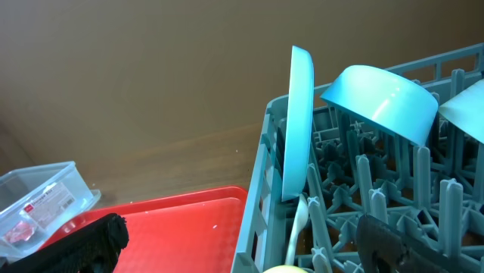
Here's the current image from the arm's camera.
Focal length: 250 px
the light blue bowl at <390, 103> left-right offset from the jaws: Right 13.4 centimetres.
the red tray at <184, 227> in-plane TCP correction: Left 8.8 centimetres, down 21.8 centimetres.
the light blue bowl at <390, 103> vertical offset from gripper line, gripper frame: Up 0.7 centimetres.
